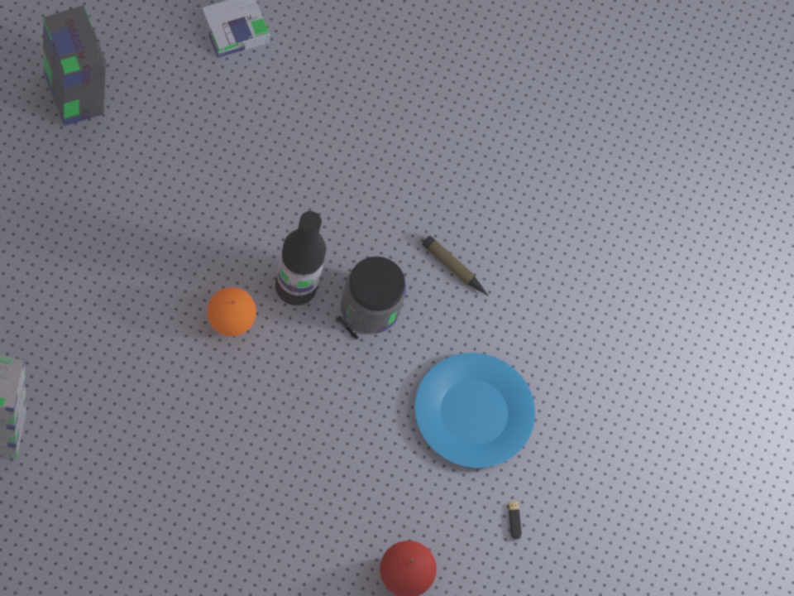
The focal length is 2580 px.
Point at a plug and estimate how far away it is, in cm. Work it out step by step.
Location: (514, 520)
Opposite edges: (513, 501), (516, 538)
Apparent span = √((516 − 513)² + (538 − 501)²) = 37 px
True span ≈ 5.3 cm
Distance = focal length × true span / apparent span = 2580 × 5.3 / 37 = 369.6 cm
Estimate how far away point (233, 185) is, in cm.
371.9
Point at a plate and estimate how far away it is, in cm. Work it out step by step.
Location: (475, 410)
Opposite edges: (415, 410), (534, 410)
Apparent span = 534 − 415 = 119 px
True span ≈ 16.9 cm
Distance = focal length × true span / apparent span = 2580 × 16.9 / 119 = 366.4 cm
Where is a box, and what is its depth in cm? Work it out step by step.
Location: (234, 26)
Opposite edges: (207, 33), (262, 17)
Apparent span = √((262 − 207)² + (33 − 17)²) = 57 px
True span ≈ 8.5 cm
Distance = focal length × true span / apparent span = 2580 × 8.5 / 57 = 384.7 cm
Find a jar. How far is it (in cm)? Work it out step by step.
Location: (373, 295)
Opposite edges: (364, 332), (383, 257)
Apparent span = √((383 − 364)² + (332 − 257)²) = 77 px
True span ≈ 11.4 cm
Distance = focal length × true span / apparent span = 2580 × 11.4 / 77 = 382.0 cm
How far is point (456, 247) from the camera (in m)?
3.725
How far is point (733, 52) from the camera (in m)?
3.901
